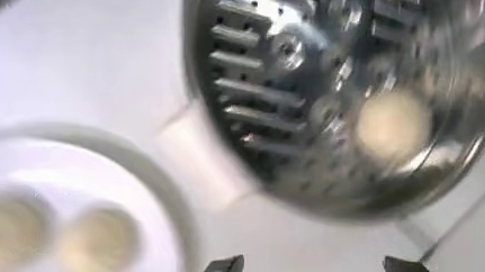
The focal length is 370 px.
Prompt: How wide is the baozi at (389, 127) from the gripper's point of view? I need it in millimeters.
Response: roughly 71 millimeters

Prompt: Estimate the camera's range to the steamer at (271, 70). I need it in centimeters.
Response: roughly 34.8 centimeters

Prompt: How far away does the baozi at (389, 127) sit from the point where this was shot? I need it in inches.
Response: roughly 13.7 inches

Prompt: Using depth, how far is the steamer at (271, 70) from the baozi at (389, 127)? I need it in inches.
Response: roughly 4.9 inches

